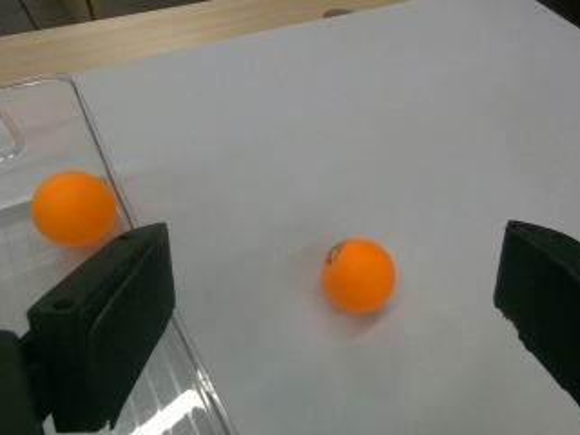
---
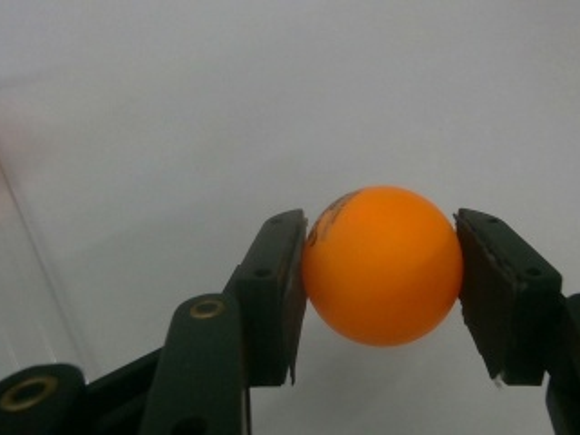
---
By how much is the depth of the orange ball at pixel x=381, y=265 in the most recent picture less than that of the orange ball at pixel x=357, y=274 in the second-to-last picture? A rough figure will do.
12 cm
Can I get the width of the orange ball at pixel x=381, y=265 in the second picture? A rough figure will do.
approx. 4 cm
